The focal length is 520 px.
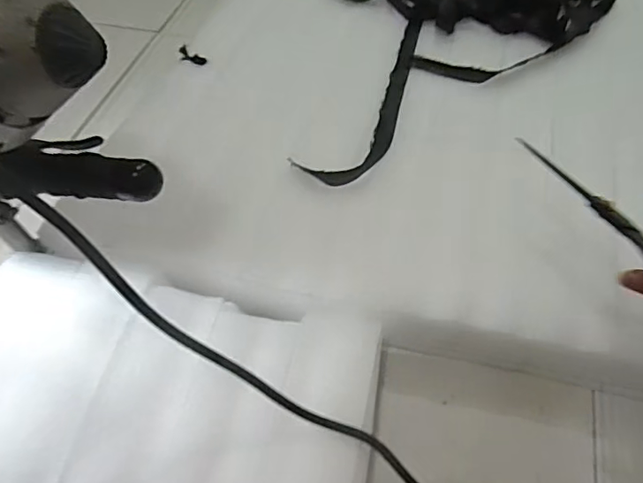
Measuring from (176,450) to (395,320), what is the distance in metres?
0.23

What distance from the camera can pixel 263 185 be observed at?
2.098 ft

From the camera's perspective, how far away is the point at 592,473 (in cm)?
52.3

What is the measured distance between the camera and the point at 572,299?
526 millimetres

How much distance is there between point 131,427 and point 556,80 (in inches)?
26.44

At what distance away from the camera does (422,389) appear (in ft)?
1.95

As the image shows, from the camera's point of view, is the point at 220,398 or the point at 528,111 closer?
the point at 220,398

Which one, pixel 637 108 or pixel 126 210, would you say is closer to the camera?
pixel 126 210

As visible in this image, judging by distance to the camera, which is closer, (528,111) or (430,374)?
(430,374)

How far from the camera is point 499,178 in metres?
0.61

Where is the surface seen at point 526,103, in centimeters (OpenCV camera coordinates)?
(28.9, -19.3, 68.6)

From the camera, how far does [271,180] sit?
643 mm

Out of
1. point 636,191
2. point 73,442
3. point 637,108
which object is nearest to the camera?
point 73,442

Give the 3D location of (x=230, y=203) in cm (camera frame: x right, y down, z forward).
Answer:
(-10.3, -4.7, 63.4)

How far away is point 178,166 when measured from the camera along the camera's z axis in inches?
25.79

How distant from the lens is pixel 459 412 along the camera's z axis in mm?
573

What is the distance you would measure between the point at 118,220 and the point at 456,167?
0.39 meters

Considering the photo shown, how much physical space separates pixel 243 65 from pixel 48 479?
55.3cm

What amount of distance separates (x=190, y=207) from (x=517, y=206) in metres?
0.38

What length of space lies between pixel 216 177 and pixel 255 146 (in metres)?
0.07

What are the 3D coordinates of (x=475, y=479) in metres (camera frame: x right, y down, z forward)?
(0.161, 0.244, 0.534)

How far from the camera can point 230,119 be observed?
71.1 cm

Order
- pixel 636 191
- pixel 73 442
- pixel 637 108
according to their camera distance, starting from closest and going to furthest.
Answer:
pixel 73 442, pixel 636 191, pixel 637 108
